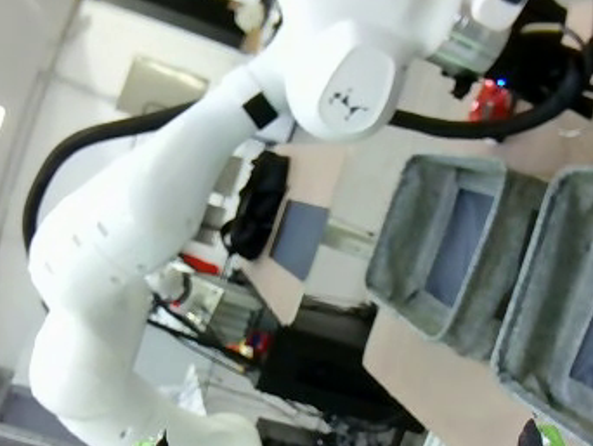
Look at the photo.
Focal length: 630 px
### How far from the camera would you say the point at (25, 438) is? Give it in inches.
197.5 inches.

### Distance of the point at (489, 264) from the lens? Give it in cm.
66.2 centimeters.

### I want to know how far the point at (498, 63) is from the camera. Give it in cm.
50.6 centimeters.

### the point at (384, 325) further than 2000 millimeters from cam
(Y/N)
N.

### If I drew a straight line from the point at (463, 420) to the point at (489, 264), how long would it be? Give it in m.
0.202 meters.

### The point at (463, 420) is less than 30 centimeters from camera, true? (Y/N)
N.

